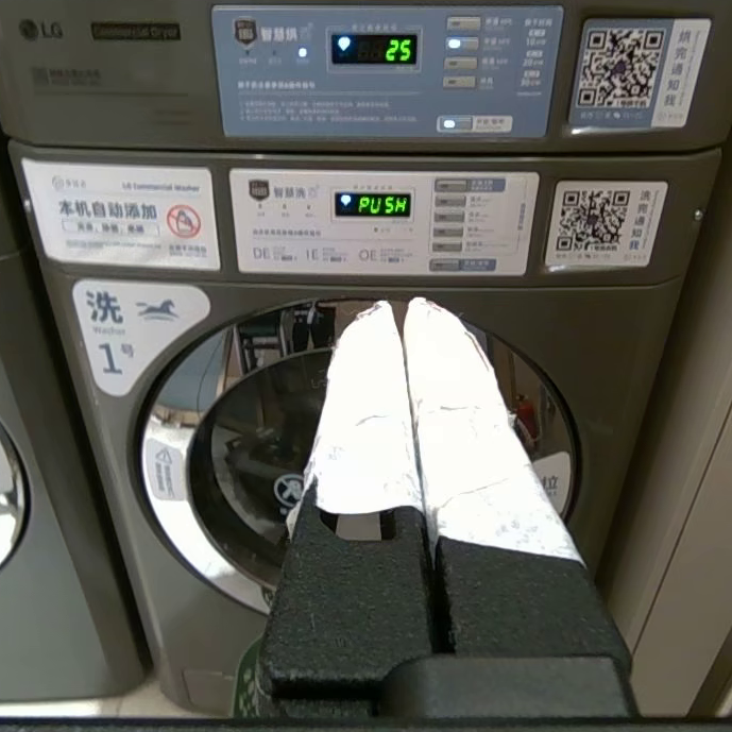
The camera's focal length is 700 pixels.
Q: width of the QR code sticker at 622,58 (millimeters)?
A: 66
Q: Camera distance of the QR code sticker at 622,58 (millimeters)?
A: 575
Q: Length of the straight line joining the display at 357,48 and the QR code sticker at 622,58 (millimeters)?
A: 218
